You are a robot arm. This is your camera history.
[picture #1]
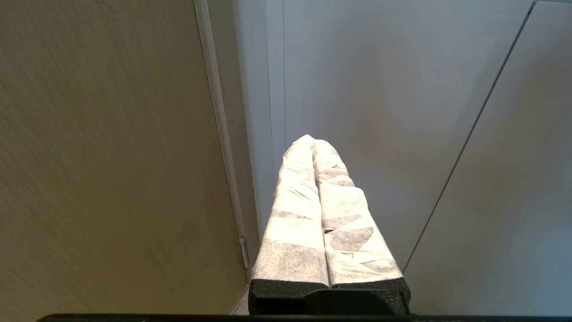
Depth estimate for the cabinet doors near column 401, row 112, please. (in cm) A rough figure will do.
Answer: 67 centimeters
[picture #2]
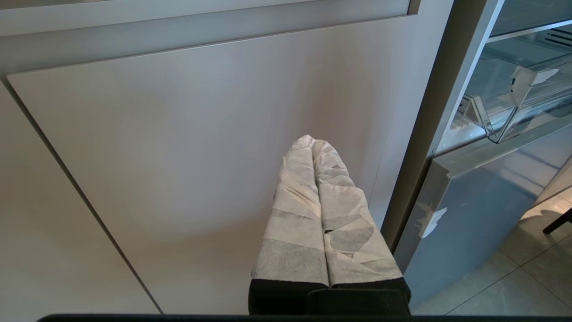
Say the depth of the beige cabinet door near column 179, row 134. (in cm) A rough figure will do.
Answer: 34 centimeters
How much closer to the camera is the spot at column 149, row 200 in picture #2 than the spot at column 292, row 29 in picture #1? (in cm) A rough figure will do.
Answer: 30 centimeters
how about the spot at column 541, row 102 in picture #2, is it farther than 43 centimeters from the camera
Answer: Yes
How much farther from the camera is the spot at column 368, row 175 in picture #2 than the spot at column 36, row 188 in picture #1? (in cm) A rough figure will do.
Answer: 20 centimeters
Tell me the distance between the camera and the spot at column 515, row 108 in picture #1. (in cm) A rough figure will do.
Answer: 56 centimeters
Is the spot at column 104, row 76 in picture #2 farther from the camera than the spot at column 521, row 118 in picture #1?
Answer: No
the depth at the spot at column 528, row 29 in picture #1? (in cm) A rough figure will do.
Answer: 47 centimeters
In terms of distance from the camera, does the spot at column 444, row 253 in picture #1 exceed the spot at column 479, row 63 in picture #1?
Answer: Yes
